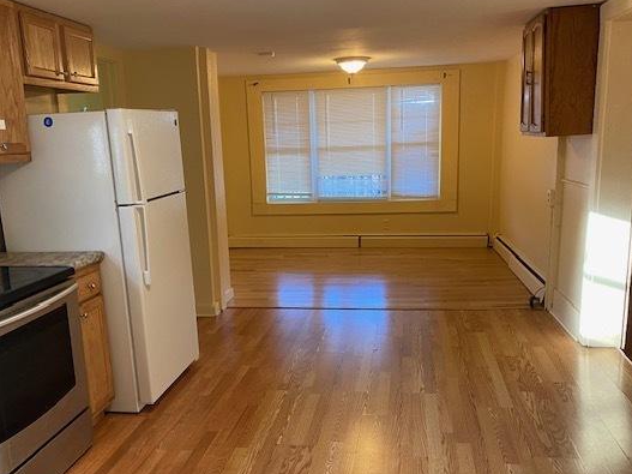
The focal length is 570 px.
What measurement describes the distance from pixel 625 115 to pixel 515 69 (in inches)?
114

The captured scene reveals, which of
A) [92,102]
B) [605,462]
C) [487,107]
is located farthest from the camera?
[487,107]

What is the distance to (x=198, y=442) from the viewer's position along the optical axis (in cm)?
277

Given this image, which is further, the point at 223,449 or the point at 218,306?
the point at 218,306

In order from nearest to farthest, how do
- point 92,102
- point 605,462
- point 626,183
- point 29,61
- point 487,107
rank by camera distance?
point 605,462
point 29,61
point 626,183
point 92,102
point 487,107

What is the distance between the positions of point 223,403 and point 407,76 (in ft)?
16.7

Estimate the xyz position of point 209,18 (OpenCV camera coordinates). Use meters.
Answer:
(-0.65, -1.32, 3.50)

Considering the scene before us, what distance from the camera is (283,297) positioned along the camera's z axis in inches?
210

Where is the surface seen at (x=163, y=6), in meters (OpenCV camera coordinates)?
(-0.83, -1.25, 3.14)

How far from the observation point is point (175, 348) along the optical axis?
335 cm

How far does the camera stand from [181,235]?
344 cm

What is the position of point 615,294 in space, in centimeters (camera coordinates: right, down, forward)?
(193, 37, 372)

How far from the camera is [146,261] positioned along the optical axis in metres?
2.96

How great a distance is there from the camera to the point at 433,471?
247cm

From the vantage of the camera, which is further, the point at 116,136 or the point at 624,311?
the point at 624,311

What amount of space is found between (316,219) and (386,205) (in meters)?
0.94

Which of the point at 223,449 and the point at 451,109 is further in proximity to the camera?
the point at 451,109

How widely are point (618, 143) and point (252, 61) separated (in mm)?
3460

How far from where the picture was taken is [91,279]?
2.84 m

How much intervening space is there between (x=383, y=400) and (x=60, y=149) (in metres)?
2.15

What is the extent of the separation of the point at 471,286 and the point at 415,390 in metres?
2.44

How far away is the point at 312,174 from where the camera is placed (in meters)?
7.49

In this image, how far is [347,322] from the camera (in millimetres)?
4532
